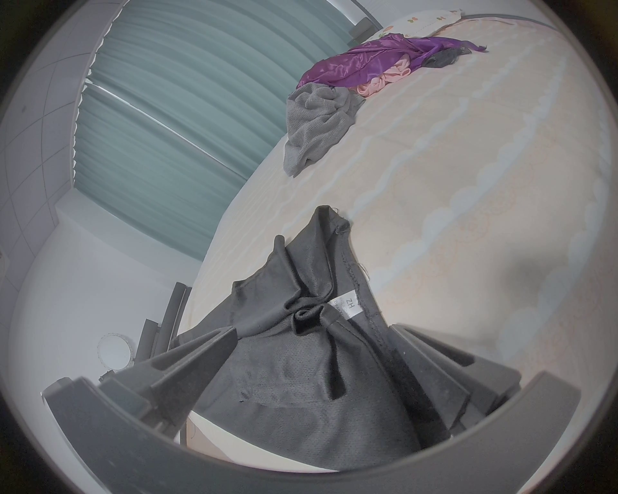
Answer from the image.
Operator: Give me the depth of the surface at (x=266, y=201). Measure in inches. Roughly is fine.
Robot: I'd say 17 in.
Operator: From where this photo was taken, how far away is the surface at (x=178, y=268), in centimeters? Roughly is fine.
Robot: 204 cm or so.
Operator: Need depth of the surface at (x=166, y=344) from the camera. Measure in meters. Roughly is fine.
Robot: It's about 1.44 m away.
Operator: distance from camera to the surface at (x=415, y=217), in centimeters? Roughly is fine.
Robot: Depth: 11 cm.
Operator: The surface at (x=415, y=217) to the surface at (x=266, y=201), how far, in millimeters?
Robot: The distance is about 378 mm.
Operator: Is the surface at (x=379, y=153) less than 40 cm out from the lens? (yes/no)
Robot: yes
